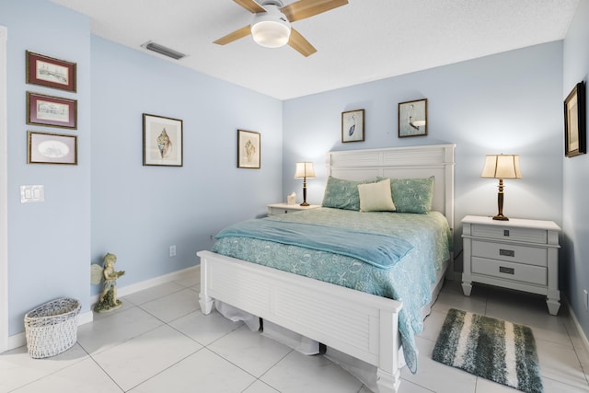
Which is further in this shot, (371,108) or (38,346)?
(371,108)

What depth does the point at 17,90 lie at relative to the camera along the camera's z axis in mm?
1942

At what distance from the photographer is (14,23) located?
6.34 feet

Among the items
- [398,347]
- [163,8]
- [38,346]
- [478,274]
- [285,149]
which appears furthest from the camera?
[285,149]

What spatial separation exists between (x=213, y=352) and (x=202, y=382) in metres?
0.29

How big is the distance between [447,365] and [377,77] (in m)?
3.26

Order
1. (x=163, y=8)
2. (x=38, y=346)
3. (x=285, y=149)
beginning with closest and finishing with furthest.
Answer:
1. (x=38, y=346)
2. (x=163, y=8)
3. (x=285, y=149)

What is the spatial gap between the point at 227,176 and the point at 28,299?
2357mm

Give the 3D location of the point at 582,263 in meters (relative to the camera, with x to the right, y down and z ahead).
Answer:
(2.10, 0.49, 2.07)

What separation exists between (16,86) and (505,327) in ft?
13.1

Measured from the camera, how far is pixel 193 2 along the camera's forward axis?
6.93ft

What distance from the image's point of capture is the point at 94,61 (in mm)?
2590

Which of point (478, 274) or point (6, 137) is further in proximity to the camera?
point (478, 274)

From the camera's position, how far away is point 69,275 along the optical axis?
7.26 feet

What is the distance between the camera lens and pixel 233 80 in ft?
12.5

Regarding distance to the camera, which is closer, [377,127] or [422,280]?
[422,280]

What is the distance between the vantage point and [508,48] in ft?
9.51

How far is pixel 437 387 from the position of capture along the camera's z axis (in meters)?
1.59

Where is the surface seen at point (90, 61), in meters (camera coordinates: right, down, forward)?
(-1.79, -1.19, 2.49)

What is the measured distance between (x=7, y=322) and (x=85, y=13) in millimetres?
2352

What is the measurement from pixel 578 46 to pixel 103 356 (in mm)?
4105

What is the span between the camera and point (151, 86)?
3.01 metres

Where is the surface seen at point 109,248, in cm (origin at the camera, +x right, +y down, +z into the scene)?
(-180, 51, 275)
